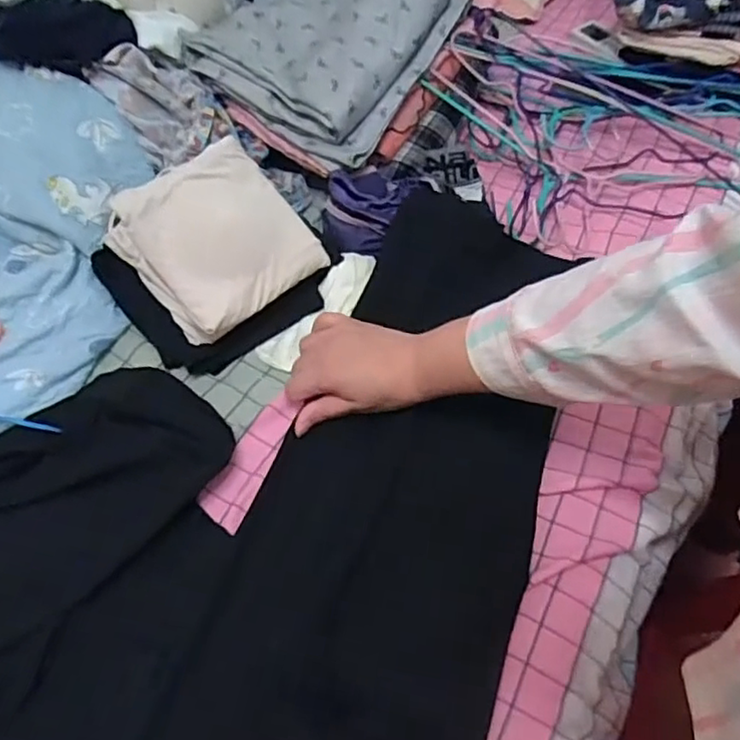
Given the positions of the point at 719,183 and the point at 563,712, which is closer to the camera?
the point at 563,712

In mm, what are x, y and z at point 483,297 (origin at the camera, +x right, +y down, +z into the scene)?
(117, -75, 636)

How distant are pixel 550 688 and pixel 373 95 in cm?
58.3

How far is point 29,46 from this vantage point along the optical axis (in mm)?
634

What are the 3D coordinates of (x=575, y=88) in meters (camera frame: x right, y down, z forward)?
(0.252, -0.346, 0.744)

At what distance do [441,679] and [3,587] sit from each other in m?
0.327

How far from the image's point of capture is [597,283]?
0.389 m

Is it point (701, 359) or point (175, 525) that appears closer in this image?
point (701, 359)

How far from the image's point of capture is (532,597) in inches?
19.19

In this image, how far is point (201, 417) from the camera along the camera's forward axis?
1.803 feet

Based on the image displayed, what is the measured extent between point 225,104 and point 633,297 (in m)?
0.534

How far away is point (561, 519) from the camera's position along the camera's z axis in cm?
52.4

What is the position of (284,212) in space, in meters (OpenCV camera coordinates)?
(-0.088, -0.162, 0.637)

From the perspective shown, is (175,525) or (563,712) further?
(175,525)

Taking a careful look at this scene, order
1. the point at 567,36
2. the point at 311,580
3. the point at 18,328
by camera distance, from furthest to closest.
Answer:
the point at 567,36 > the point at 18,328 > the point at 311,580

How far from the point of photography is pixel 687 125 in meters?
0.745

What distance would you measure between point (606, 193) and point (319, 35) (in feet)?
1.235

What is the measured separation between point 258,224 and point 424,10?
0.314 meters

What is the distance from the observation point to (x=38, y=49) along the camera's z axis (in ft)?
2.098

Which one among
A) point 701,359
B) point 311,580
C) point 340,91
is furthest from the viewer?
point 340,91

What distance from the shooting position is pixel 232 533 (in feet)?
1.709

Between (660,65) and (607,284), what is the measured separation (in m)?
0.562

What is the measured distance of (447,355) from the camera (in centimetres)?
51.0
